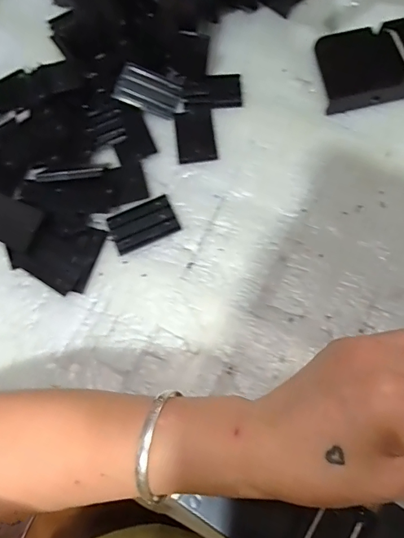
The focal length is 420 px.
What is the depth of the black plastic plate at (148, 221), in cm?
34.3
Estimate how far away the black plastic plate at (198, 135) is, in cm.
37.3
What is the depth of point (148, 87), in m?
0.381
